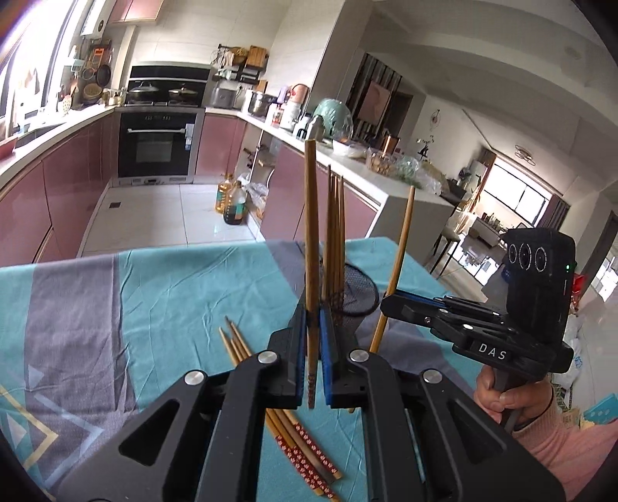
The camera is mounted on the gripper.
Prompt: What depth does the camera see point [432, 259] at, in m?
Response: 2.503

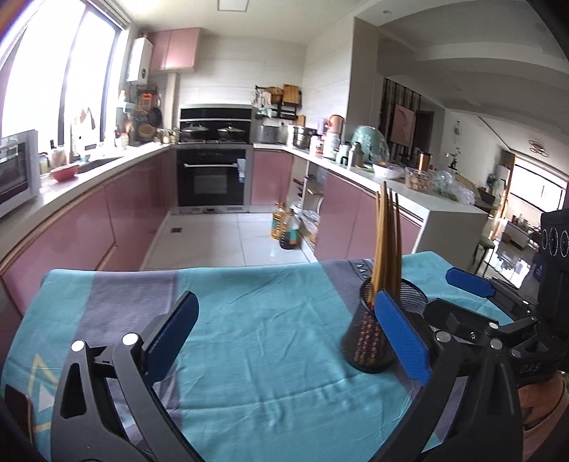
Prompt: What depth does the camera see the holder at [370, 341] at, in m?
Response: 0.211

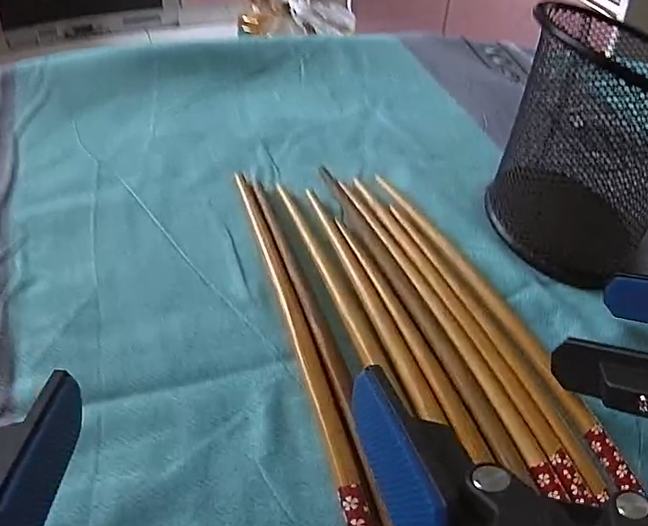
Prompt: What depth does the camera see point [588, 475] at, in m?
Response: 0.138

